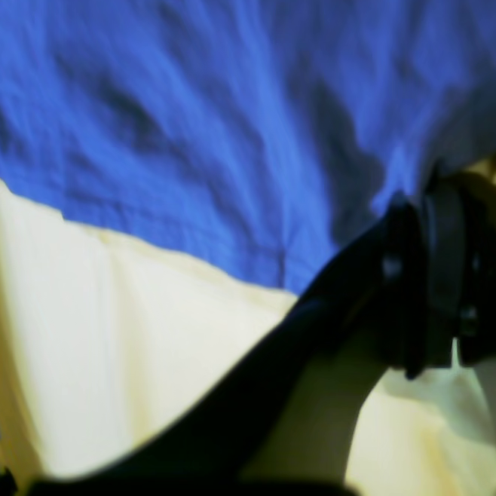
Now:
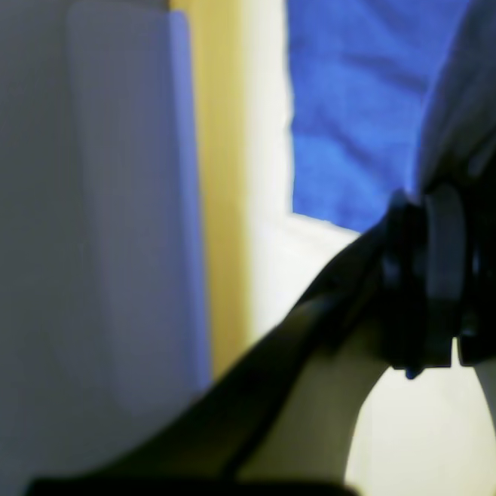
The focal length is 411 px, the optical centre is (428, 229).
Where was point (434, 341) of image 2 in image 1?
on the gripper
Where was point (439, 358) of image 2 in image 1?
on the gripper
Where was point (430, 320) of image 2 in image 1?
on the gripper
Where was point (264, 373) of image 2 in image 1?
on the gripper
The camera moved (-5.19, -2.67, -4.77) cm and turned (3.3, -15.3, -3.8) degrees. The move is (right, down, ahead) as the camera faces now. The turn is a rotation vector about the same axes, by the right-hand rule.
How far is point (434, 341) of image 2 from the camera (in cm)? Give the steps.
Same point in image 1: it moves with the camera, so can't triangulate
Estimated depth: about 9.6 cm
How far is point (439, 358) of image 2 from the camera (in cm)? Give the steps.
Same point in image 1: it moves with the camera, so can't triangulate
Estimated depth: about 9.8 cm
